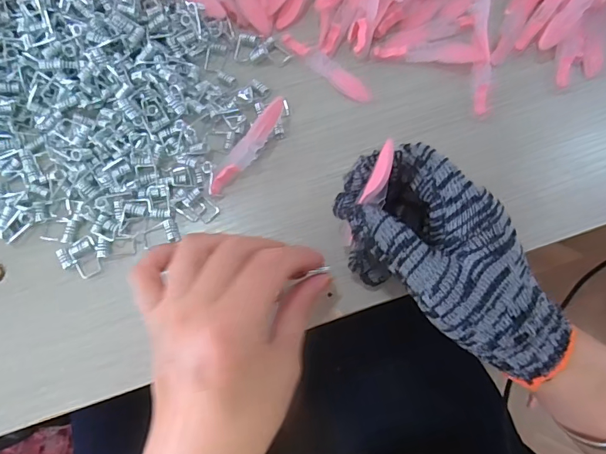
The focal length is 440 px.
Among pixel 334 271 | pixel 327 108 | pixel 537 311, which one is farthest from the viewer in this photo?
pixel 327 108

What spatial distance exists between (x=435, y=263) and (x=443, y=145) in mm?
126

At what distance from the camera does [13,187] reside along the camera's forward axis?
287mm

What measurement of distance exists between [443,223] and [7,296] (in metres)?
0.268

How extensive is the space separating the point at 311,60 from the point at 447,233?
169 mm

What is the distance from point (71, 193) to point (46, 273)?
0.054m

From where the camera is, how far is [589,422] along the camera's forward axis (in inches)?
9.59

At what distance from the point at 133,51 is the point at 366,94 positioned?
0.534 feet

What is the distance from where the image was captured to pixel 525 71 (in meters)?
0.328

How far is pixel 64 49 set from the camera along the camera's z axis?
29.0 centimetres

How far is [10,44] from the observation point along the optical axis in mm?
292

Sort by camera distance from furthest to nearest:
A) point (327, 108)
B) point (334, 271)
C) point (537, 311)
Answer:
point (327, 108) → point (334, 271) → point (537, 311)

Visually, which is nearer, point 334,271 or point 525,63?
point 334,271

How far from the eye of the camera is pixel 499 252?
0.215m

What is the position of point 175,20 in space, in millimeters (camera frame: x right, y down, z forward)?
(-89, -144, 304)

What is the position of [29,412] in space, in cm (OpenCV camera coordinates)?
(-16.1, 10.9, 25.6)

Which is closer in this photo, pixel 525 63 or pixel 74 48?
pixel 74 48

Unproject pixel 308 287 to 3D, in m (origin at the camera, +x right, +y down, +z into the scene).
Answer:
(0.003, 0.033, 0.238)

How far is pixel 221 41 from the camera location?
1.042ft

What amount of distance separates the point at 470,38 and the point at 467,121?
0.218 feet

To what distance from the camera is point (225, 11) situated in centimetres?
31.4

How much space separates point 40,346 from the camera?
26.6cm
